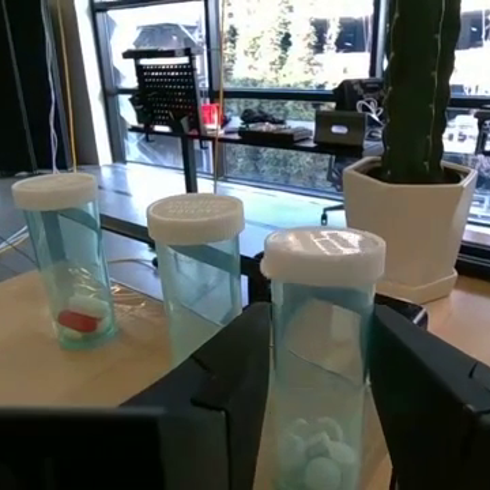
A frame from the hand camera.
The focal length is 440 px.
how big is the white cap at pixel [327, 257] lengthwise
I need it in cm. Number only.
2.4
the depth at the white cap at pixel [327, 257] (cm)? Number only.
8.6
